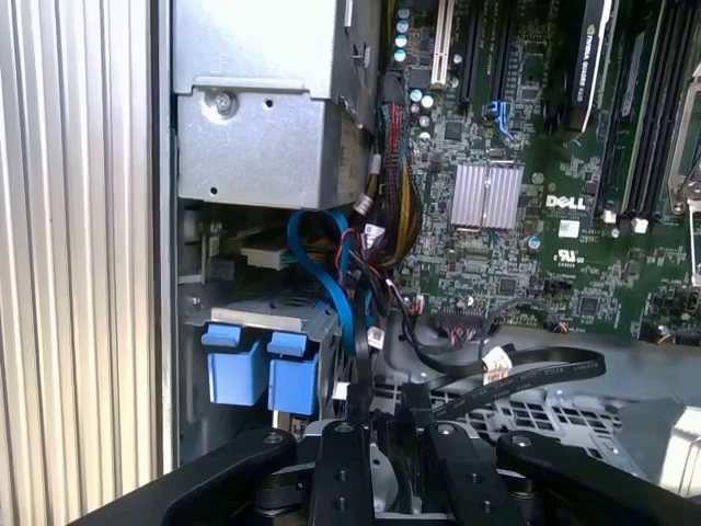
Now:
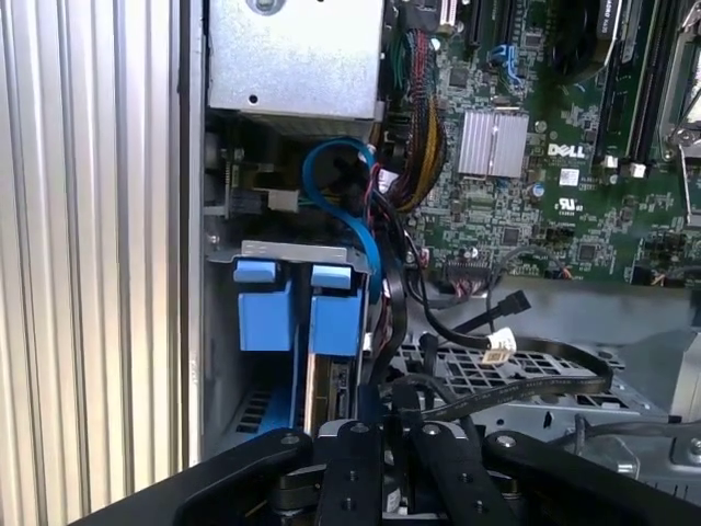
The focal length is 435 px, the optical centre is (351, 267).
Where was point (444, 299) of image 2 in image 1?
[438, 345]
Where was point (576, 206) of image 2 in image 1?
[577, 258]
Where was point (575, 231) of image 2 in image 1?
[575, 284]
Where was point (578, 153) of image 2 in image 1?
[579, 205]
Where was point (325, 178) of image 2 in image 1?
[312, 235]
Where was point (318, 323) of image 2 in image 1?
[277, 384]
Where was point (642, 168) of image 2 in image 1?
[644, 223]
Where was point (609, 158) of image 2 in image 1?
[607, 213]
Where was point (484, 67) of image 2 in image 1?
[479, 120]
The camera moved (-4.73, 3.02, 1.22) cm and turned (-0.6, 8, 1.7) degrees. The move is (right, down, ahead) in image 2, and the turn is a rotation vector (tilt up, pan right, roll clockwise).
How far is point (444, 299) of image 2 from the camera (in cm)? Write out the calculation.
In image 1: (438, 345)
Lens distortion: small
With the camera's turn undone = (438, 345) rotated by (0.6, -8, -1.7) degrees = (378, 337)
Disparity in x = 378 - 444 = -66 px
Pixels from centre = 378 - 351 = 27 px
Depth = (focal length * move right - pixels from centre * move ahead) / disparity = (435 * (-4.73) - 27 * 1.22) / (-66) = (-2057.55 - 32.94) / (-66) = -2090.49 / (-66) = 31.7 cm
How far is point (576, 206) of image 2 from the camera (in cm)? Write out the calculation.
In image 1: (577, 258)
Lens distortion: small
With the camera's turn undone = (577, 258) rotated by (0.6, -8, -1.7) degrees = (504, 249)
Disparity in x = 504 - 576 = -72 px
Pixels from centre = 504 - 351 = 153 px
Depth = (focal length * move right - pixels from centre * move ahead) / disparity = (435 * (-4.73) - 153 * 1.22) / (-72) = (-2057.55 - 186.66) / (-72) = -2244.21 / (-72) = 31.2 cm
